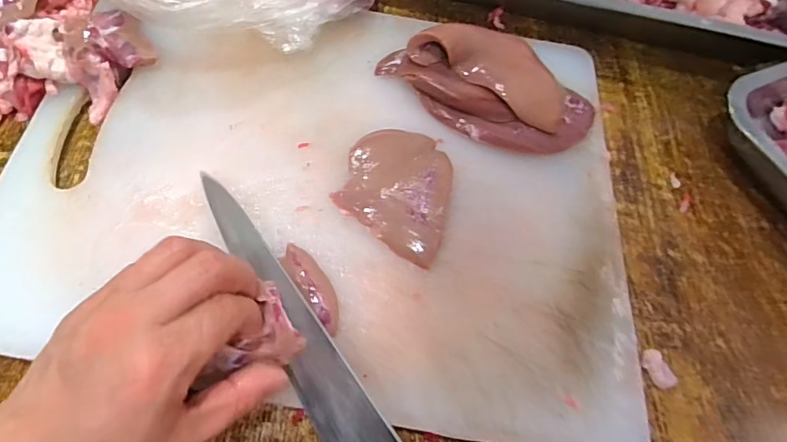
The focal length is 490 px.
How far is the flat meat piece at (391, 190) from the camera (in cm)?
31.9
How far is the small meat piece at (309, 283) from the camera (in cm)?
28.0
